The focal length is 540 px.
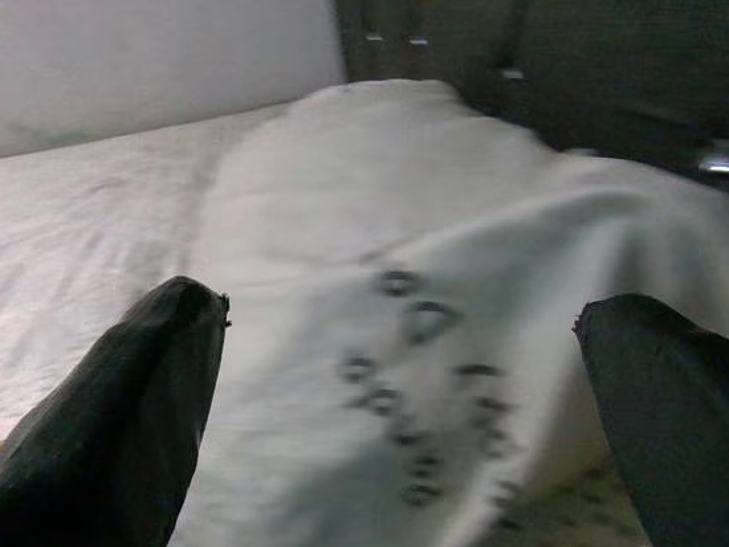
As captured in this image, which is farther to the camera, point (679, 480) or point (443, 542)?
point (443, 542)

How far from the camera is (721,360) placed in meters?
0.073

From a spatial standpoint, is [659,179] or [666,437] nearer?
[666,437]

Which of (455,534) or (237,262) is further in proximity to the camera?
(237,262)

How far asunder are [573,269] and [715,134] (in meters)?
0.130

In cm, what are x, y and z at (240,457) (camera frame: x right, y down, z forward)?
(-5.5, 8.2, 23.9)

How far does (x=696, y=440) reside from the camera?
0.233 ft

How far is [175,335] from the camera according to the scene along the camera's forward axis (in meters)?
0.078

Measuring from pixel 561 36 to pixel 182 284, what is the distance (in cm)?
38.4

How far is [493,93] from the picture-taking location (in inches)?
20.64

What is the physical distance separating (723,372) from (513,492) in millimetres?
181

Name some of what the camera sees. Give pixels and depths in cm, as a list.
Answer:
- pillow (412, 303): 23.1 cm

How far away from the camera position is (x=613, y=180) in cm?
22.9

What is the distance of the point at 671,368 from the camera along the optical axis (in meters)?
0.076

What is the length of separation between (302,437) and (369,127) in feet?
0.812

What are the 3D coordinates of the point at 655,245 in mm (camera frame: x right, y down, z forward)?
(113, -11, 211)

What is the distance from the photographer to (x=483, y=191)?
0.280m

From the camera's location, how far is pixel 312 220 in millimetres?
310
